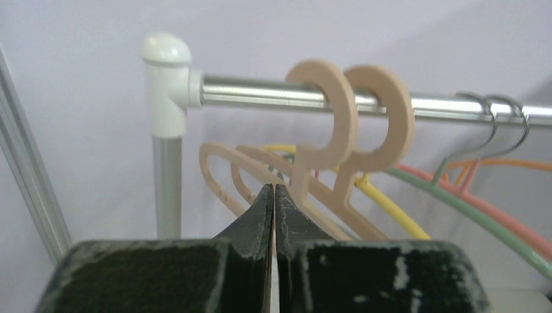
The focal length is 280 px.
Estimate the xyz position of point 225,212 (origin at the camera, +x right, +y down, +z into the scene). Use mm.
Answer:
(-105, 112, 569)

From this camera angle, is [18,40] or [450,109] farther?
[18,40]

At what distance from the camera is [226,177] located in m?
0.525

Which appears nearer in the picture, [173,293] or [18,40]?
[173,293]

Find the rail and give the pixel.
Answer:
[260, 92]

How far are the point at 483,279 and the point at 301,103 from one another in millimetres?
793

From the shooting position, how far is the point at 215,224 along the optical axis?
0.581 m

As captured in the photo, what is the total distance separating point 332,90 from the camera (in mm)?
179

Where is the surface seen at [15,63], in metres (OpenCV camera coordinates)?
(-0.416, -0.150, 0.442)

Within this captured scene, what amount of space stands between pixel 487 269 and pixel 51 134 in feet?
3.249

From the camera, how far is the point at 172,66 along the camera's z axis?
172 millimetres

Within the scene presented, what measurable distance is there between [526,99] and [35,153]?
2.881ft

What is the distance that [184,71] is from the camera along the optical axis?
0.581ft

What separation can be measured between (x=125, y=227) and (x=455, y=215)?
0.707 m

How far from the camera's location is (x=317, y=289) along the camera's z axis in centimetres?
3.1

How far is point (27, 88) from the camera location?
18.10 inches

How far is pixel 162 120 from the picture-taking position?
186 millimetres

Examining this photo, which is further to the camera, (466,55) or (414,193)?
(414,193)
